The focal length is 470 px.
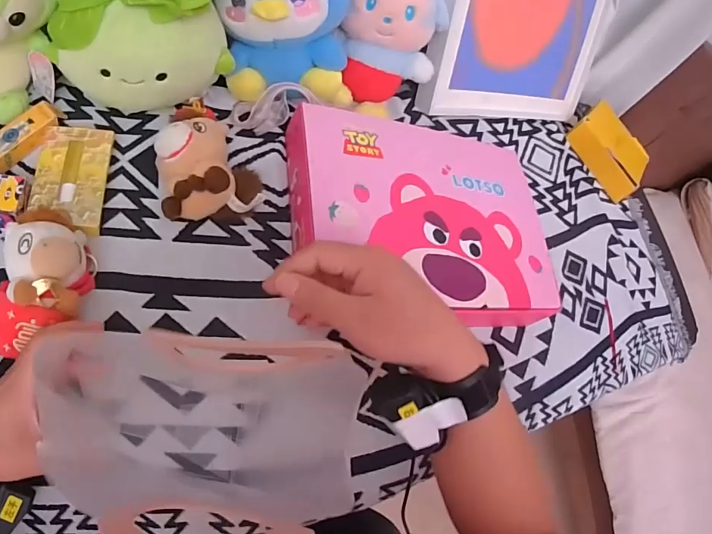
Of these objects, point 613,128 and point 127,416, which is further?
point 613,128

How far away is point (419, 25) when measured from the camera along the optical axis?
1.752ft

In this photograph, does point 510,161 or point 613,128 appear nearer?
point 510,161

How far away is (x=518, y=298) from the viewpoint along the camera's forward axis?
50.9 centimetres

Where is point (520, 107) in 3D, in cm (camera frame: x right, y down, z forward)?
(30.5, -28.4, 77.6)

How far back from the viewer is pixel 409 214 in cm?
48.6

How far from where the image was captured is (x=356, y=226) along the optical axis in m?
0.447

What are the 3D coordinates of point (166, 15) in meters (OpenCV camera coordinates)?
(-0.165, -0.227, 0.348)

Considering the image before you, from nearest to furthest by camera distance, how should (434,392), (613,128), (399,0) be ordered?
(434,392) → (399,0) → (613,128)

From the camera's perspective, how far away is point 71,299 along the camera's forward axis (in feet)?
1.084

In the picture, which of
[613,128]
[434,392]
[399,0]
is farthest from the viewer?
[613,128]

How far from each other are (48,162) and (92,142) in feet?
0.175

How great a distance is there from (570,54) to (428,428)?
760mm

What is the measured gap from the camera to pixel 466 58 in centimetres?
64.0

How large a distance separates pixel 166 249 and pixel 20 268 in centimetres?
15.1

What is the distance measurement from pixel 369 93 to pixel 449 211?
0.204m

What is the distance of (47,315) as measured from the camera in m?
0.315

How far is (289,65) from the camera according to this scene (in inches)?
19.97

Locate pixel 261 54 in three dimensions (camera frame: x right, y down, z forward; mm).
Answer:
(-106, -247, 492)

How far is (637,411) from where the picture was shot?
3.473ft

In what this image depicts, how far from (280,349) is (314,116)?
0.817 ft

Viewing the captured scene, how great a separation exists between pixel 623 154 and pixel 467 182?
556mm

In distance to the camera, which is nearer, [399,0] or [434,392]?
[434,392]
